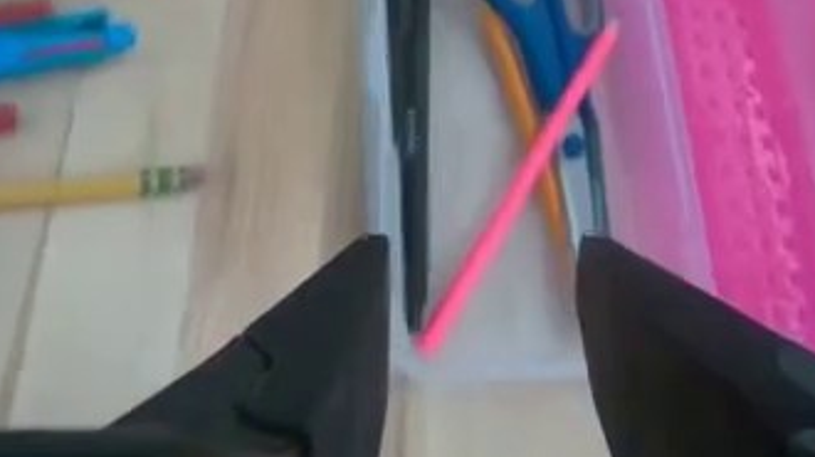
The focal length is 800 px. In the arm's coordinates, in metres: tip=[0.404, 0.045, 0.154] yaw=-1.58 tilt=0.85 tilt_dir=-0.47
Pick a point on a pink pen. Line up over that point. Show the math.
Pink pen: at (519, 193)
Spot straight below the gripper: (202, 367)
Gap right in the picture: about 0.109 m
Gap up in the picture: about 0.066 m
Picture right, in the arm's axes = (cos(yaw), sin(yaw)) = (cos(-1.58), sin(-1.58)) = (-0.009, -1.000)
Picture up, in the arm's axes = (-sin(yaw), cos(yaw)) = (1.000, -0.009)
Move = gap right * picture right + gap up * picture up = 0.109 * (-0.009, -1.000) + 0.066 * (1.000, -0.009) = (0.065, -0.110) m
Goal = tip + move = (0.404, 0.045) + (0.065, -0.110) = (0.469, -0.065) m
Distance to move = sqrt(0.065^2 + (-0.110)^2) = 0.128 m
Lined up already (within 0.02 m)? 0.128 >= 0.02, so no
